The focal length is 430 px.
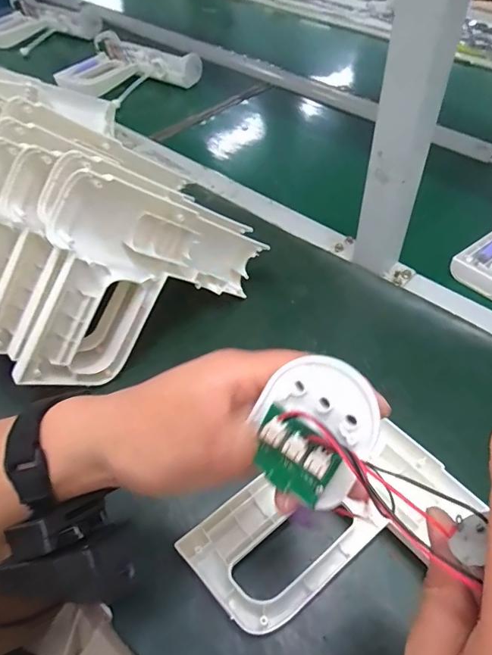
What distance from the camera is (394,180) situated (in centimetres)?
40.0

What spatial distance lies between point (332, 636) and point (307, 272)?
337 millimetres

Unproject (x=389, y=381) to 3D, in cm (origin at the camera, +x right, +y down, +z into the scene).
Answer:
(15.2, 5.7, 44.0)

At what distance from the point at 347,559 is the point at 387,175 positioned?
33.2cm

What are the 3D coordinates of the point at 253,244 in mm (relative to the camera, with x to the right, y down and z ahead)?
(9, -87, 456)

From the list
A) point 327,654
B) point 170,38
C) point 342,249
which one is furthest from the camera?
point 170,38

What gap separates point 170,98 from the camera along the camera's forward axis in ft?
2.849

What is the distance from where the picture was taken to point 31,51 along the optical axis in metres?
1.008

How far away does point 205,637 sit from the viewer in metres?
0.283

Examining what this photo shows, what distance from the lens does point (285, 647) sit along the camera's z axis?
0.919 feet

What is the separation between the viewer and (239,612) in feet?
0.954

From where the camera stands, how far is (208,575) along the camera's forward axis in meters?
0.302

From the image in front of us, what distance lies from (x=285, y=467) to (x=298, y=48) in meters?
1.752

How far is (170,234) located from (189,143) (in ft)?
1.597

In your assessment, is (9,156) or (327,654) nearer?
(327,654)

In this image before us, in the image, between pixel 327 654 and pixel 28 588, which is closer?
pixel 28 588

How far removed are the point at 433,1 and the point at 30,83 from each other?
553mm

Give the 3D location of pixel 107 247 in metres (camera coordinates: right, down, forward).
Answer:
(-0.117, -0.067, 0.381)

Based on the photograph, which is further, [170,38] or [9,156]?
[170,38]

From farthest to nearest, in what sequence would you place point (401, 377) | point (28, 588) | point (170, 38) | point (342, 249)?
point (170, 38)
point (342, 249)
point (401, 377)
point (28, 588)

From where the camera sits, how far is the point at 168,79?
2.872 feet

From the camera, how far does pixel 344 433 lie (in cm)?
16.0

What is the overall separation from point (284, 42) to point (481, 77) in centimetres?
87.8
